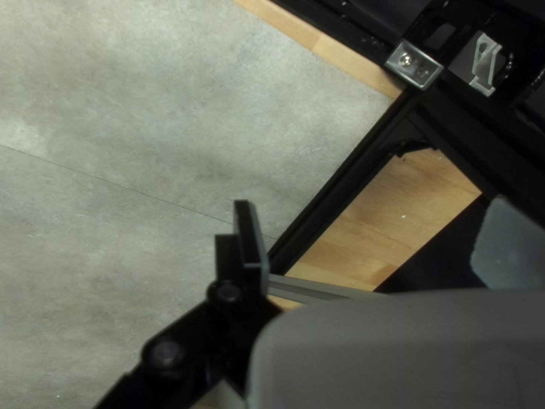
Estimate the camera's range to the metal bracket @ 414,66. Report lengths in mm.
294 mm.

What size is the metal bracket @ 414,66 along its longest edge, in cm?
3.5 cm.

